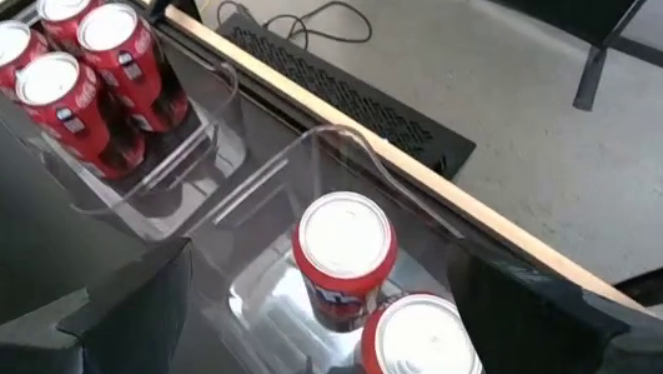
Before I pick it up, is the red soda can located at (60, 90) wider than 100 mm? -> No
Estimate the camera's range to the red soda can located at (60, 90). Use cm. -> 32.7 cm
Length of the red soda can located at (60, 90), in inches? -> 5.2 in
